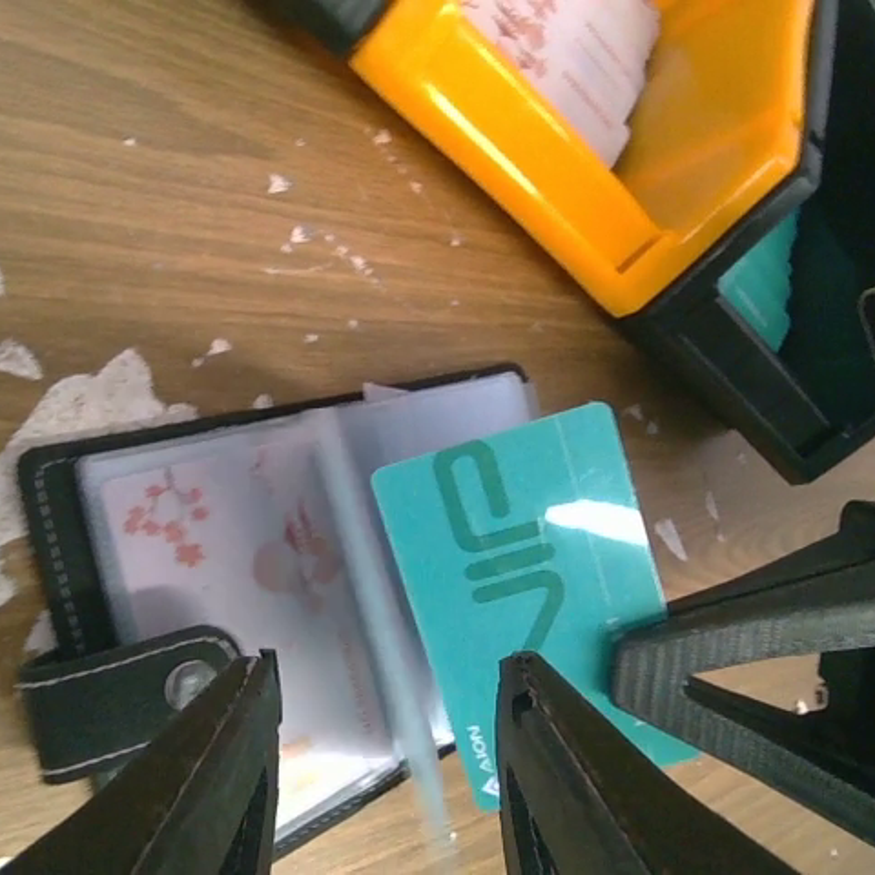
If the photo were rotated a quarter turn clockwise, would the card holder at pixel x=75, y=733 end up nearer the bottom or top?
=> Top
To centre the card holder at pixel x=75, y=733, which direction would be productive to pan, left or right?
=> Left
